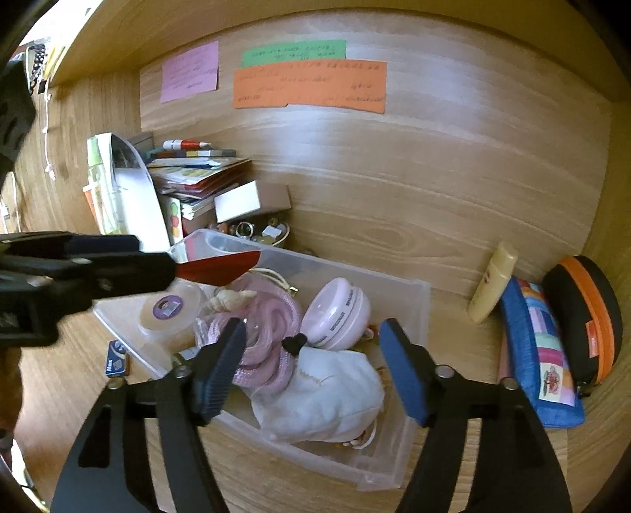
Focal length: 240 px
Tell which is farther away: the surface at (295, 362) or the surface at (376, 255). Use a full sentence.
Comparing the surface at (295, 362) with the surface at (376, 255), the object at greater depth is the surface at (376, 255).

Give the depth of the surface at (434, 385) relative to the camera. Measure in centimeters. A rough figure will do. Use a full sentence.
The range from the camera to the surface at (434, 385) is 7 cm.

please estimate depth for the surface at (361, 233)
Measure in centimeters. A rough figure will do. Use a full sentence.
From where the picture was taken, the surface at (361, 233) is about 31 cm away.

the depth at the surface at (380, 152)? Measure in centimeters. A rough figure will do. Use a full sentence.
The z-distance from the camera to the surface at (380, 152) is 25 cm.

